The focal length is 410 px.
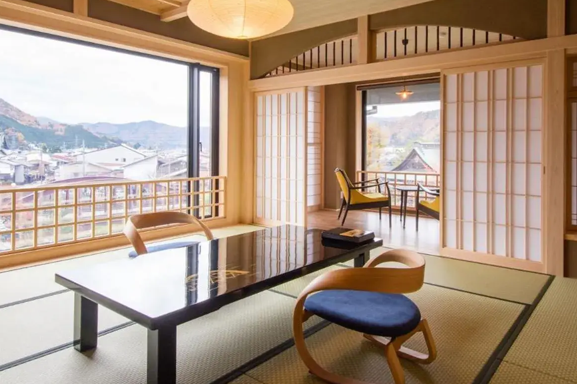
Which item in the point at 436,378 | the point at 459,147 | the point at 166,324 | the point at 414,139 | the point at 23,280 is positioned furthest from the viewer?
the point at 414,139

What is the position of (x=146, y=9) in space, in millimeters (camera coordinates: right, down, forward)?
(-1590, -2049, 4411)

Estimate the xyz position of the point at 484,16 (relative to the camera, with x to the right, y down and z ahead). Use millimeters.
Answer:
(1822, -1639, 3688)

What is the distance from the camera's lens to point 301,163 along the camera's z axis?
554 centimetres

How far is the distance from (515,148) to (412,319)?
2.61 metres

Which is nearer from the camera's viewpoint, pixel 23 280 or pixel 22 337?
pixel 22 337

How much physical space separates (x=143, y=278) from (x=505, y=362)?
191 centimetres

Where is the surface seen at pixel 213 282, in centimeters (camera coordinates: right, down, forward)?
(-38, 45, 216)

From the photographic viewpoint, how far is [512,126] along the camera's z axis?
3.83 meters

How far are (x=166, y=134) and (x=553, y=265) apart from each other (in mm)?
4446

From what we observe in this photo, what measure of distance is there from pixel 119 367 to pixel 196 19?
2.07 metres

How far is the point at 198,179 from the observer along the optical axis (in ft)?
17.6

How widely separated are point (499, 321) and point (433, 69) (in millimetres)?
2502

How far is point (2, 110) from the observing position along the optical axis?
400 cm

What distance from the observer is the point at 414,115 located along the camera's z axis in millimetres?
8228

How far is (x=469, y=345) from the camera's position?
2405 millimetres

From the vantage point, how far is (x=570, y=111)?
11.5 ft

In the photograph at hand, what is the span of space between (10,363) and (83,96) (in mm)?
3276

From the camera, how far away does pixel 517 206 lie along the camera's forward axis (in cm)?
389

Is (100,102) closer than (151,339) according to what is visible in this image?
No

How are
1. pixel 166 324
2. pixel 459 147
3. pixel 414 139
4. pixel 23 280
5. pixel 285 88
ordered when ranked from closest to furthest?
pixel 166 324
pixel 23 280
pixel 459 147
pixel 285 88
pixel 414 139

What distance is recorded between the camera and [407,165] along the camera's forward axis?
8.43 metres

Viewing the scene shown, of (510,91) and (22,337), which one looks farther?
(510,91)
